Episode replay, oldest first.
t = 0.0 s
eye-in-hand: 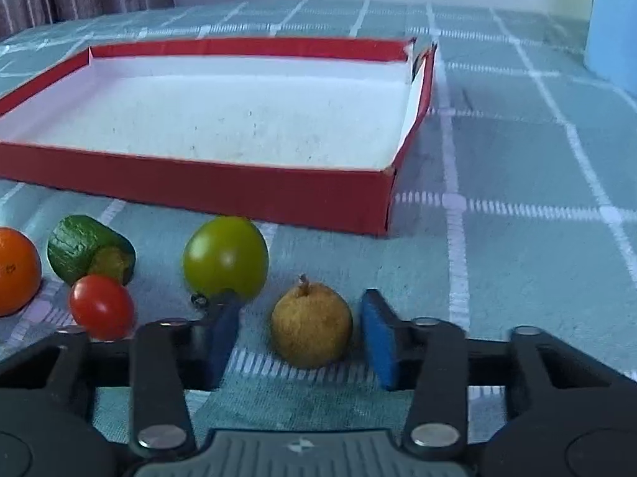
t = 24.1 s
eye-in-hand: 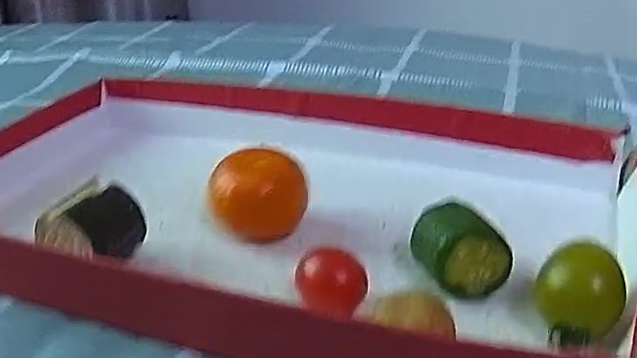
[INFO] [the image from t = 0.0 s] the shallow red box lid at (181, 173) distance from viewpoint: 21.8cm
